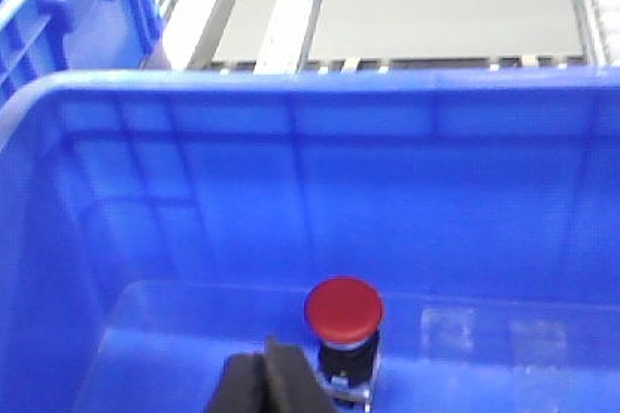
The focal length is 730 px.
- what side of the red button is the gripper on, horizontally speaking, in this image?
- Left.
- If the robot picked up the red button and carried it over to the blue crate seen at (139, 225), would it move up or down in the image?
- Up.
- As pictured, are the gripper fingers to the right or the left of the blue crate seen at (139, 225)?
- Right.
